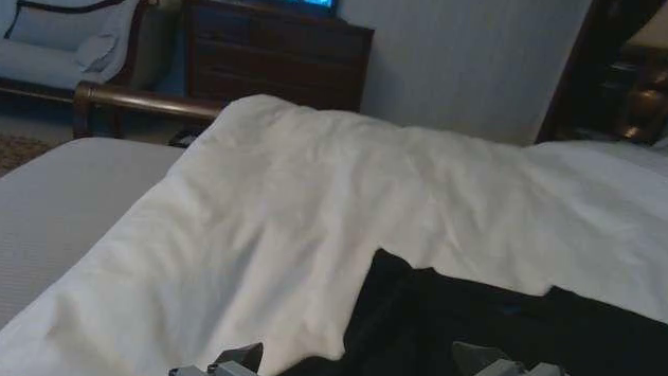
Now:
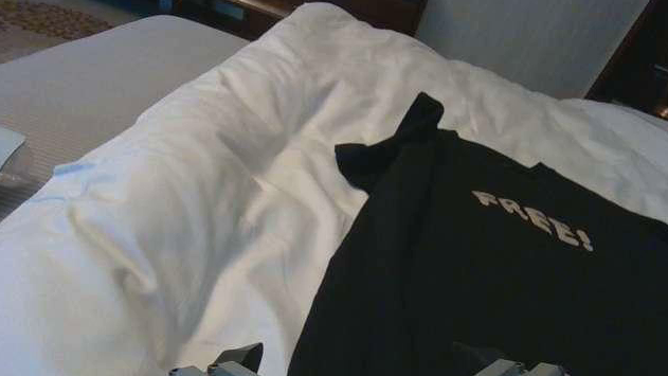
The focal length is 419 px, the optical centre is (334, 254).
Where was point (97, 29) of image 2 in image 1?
[30, 151]
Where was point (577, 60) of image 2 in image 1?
[527, 92]
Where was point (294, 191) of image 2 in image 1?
out of view
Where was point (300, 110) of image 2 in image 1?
[206, 305]
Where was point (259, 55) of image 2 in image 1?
[145, 224]
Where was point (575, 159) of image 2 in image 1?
[583, 246]
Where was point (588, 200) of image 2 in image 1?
[635, 336]
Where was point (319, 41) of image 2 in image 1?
[246, 153]
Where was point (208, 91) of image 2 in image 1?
[15, 364]
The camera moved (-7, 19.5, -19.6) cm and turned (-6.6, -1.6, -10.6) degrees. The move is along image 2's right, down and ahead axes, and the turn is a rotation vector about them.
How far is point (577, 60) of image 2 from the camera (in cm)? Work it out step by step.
Match in image 1: (527, 92)
Lens distortion: small
With the camera's turn undone = (527, 92) rotated by (6.6, 1.6, 10.6) degrees = (584, 74)
Parallax in y = 74 - 60 = 14 px
Pixels from centre = 74 - 254 = -180 px
Depth = (focal length * move down - pixels from centre * move ahead) / parallax = (419 * 19.5 - (-180) * (-19.6)) / 14 = (8170.5 - 3528) / 14 = 4642.5 / 14 = 331.6 cm
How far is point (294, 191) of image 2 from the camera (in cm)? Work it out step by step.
Match in image 1: out of view, so can't triangulate
Depth ≈ 45.1 cm
